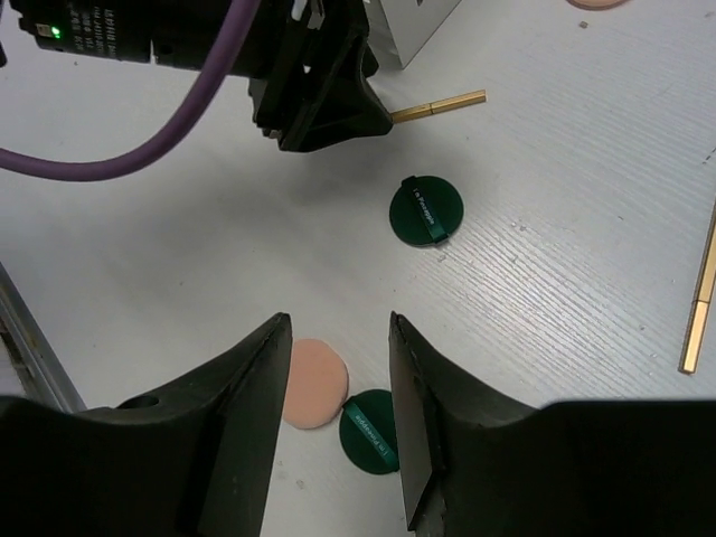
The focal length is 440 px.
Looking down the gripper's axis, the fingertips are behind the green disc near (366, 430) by 1.8 cm.
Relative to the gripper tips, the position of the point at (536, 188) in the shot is higher.
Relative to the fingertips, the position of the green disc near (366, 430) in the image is lower.
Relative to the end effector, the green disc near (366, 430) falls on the right.
